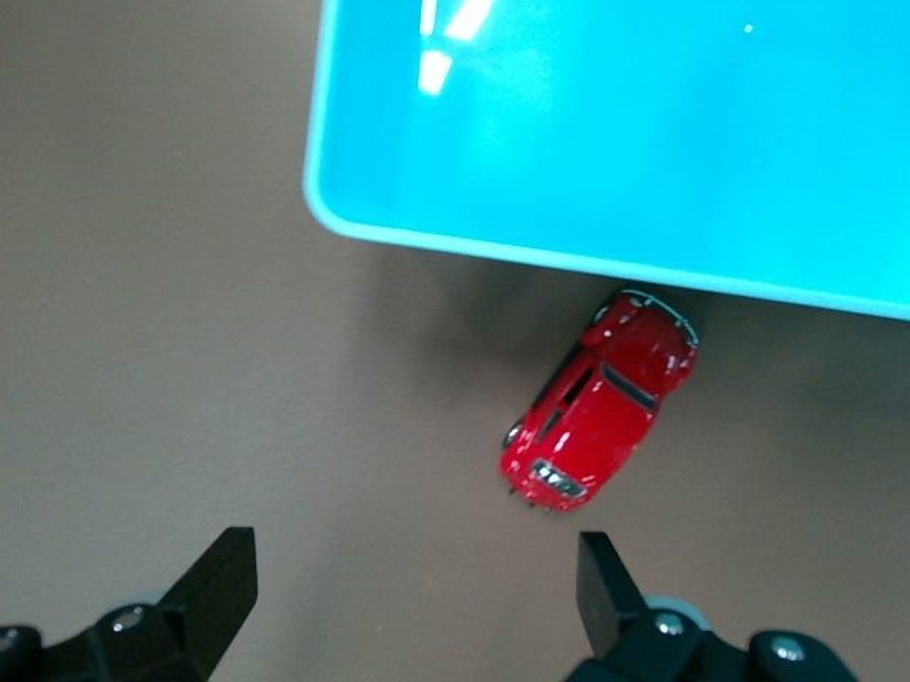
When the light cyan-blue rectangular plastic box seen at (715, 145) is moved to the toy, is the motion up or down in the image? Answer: down
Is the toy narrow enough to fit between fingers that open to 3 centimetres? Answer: no
